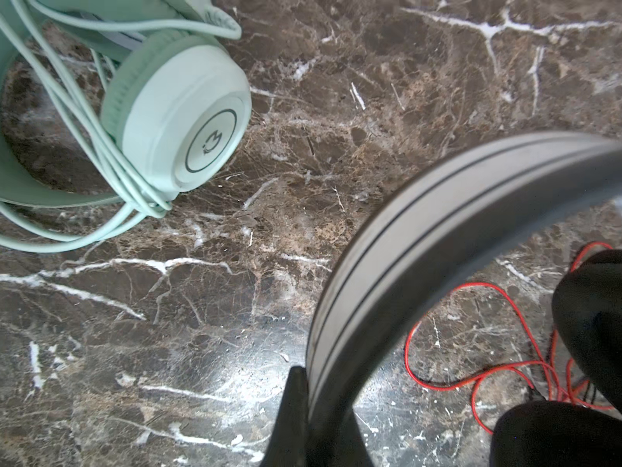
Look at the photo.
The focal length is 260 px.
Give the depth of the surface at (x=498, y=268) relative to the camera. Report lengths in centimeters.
It's about 29.7 centimeters away.
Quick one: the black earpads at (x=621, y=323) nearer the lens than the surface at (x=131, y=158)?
yes
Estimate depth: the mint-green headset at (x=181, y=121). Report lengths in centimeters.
Maybe 14.6 centimeters.
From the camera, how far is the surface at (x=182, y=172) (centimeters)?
I'd estimate 18.1 centimeters.
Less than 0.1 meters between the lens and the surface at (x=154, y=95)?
no
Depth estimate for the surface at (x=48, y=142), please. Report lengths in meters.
That's 0.217 meters.
